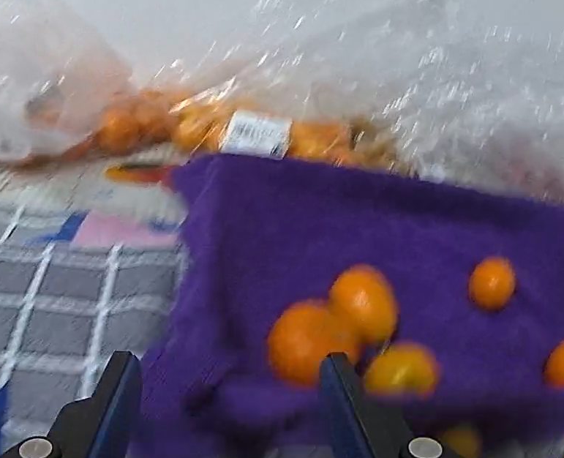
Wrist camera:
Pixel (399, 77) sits 16 inches from the camera.
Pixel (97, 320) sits 8 inches from the camera.
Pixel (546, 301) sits 12 inches from the camera.
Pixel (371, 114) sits 16 inches from the camera.
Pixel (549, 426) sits 7 inches from the camera.
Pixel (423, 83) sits 15 inches from the camera.
